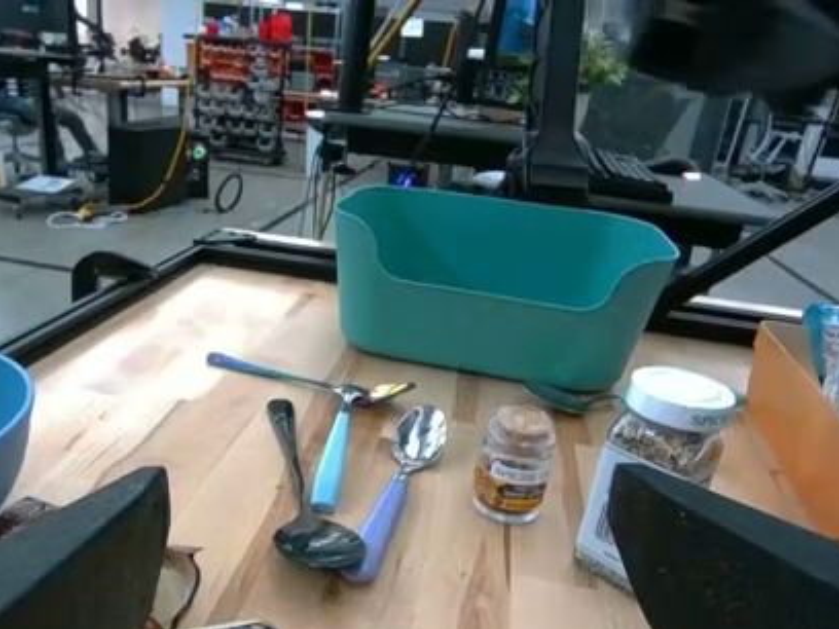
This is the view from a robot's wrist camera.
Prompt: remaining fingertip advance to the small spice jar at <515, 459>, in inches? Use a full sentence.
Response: The axial distance from the jaws to the small spice jar at <515, 459> is 8.8 in.

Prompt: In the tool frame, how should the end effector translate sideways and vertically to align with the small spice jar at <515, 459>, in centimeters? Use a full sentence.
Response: Move the gripper 8.8 cm to the right and 10.8 cm down.

